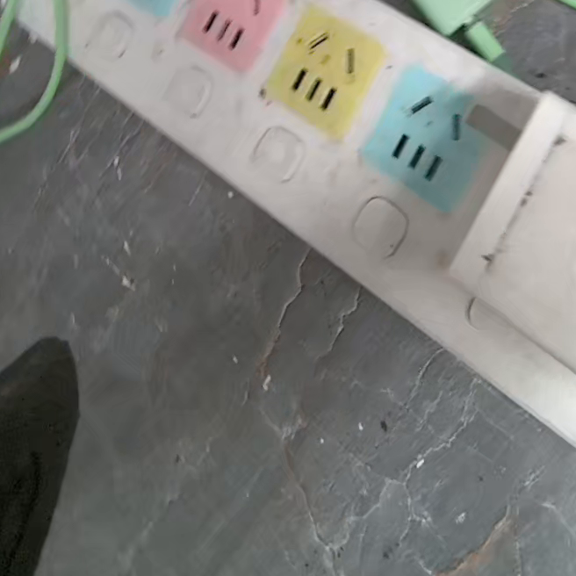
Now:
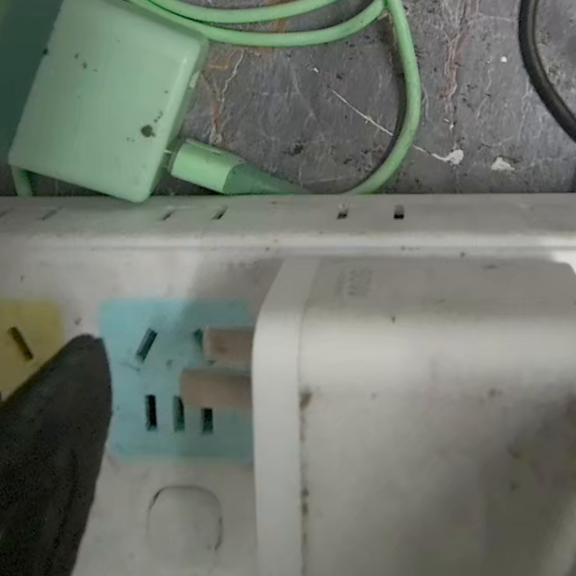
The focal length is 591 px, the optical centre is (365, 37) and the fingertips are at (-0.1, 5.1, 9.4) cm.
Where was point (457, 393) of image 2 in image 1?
out of view
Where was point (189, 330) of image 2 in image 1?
[453, 111]
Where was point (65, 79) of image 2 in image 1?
out of view
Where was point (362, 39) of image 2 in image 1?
out of view
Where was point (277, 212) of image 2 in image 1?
[532, 86]
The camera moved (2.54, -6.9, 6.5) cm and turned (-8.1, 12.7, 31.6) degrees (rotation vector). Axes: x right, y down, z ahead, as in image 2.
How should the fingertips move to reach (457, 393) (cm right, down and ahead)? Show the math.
In image 1: out of view, so can't triangulate
Depth ~ 9.1 cm
Right of the camera ~ 1.4 cm
Down from the camera ~ 5.1 cm
From the fingertips = (right, down, depth) - fingertips = (1.4, 5.1, 9.1) - (-0.1, 5.1, 9.4) = (1.5, 0.0, -0.3) cm
If I closed now, would that point be between the fingertips? yes
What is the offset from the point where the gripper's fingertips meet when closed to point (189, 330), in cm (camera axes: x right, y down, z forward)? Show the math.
In image 1: (453, 111)
Lens distortion: small
Corrected for the turn = (453, 111) rotated by (8.1, -12.7, -31.6) degrees = (330, 9)
Disparity in y = 9 - 330 = -321 px
Pixels from centre = 9 - 37 = -28 px
Depth = (focal length * move down - pixels from centre * move ahead) / disparity = (591 * (-6.9) - (-28) * 6.5) / (-321) = (-4077.9 - (-182)) / (-321) = -3895.9 / (-321) = 12.1 cm
Right of the camera ~ -3.6 cm
Down from the camera ~ 5.6 cm
From the fingertips = (right, down, depth) - fingertips = (-3.6, 5.6, 12.1) - (-0.1, 5.1, 9.4) = (-3.5, 0.5, 2.7) cm
If I closed now, would that point be between the fingertips? no
